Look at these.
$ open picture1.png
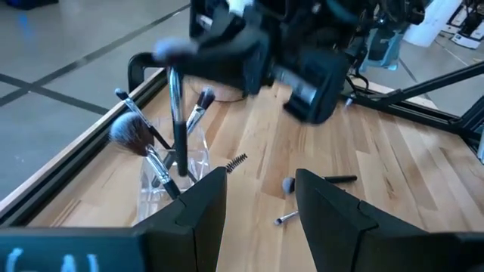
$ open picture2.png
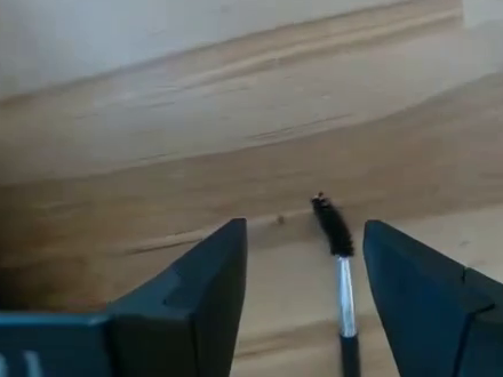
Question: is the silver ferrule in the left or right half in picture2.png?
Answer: right

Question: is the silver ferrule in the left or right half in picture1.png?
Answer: left

